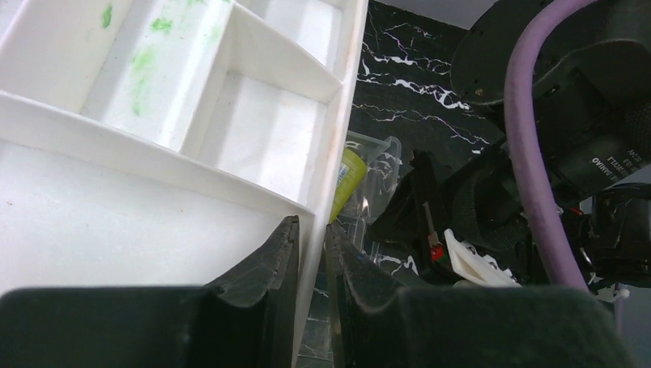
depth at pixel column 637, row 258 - 30 cm
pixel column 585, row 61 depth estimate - 15 cm
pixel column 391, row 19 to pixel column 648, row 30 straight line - 36 cm
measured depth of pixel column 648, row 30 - 14 cm
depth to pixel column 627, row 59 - 15 cm
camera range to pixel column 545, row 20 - 14 cm
